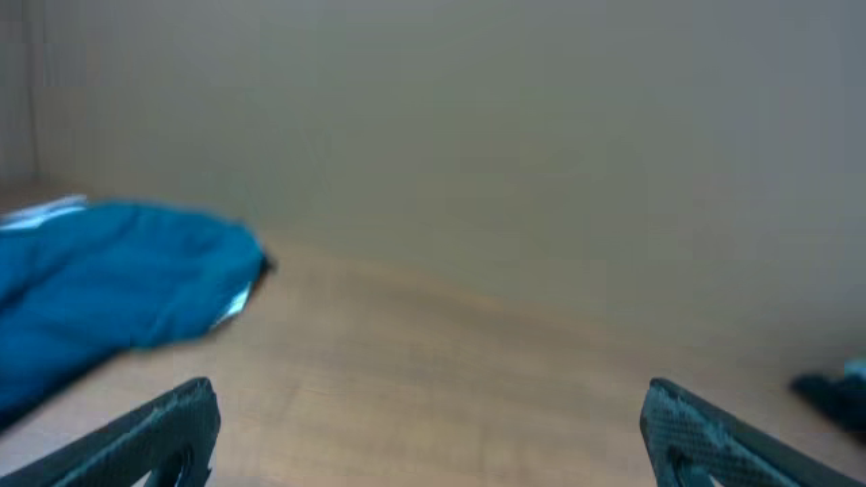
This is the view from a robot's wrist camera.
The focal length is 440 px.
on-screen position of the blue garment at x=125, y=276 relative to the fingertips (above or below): above
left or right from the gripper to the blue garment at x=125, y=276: left
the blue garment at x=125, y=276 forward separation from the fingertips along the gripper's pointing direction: 10.3 inches
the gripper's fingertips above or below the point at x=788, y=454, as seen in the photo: above
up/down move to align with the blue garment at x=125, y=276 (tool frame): 4.8 inches down
